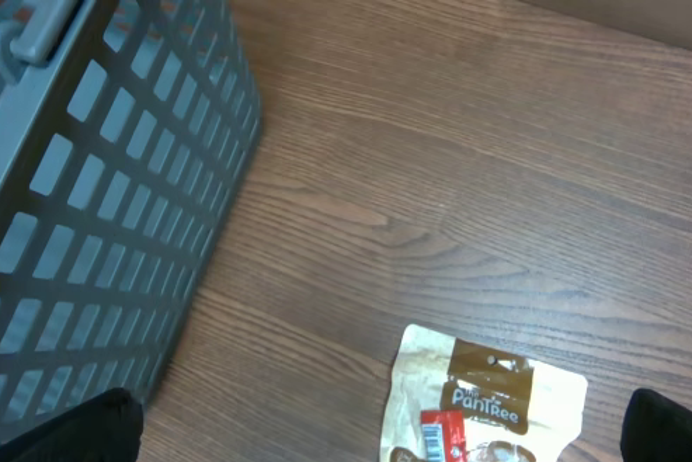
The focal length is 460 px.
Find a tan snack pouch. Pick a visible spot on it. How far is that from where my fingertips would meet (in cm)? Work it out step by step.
Where the fingertips would meet: at (369, 415), depth ≈ 9.5 cm
Tan snack pouch: at (517, 395), depth ≈ 36.8 cm
Forward = object depth − fingertip depth = 36.8 − 9.5 = 27.3 cm
Right of the fingertips ≈ 11.7 cm
Down from the fingertips ≈ 8.1 cm
Total distance = √(forward² + right² + down²) = √(27.3² + 11.7² + 8.1²) = 30.8 cm
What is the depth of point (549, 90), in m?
0.430
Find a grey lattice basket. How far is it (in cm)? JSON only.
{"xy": [70, 236], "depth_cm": 21.6}
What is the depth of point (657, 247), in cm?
39.7
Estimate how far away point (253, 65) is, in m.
0.458
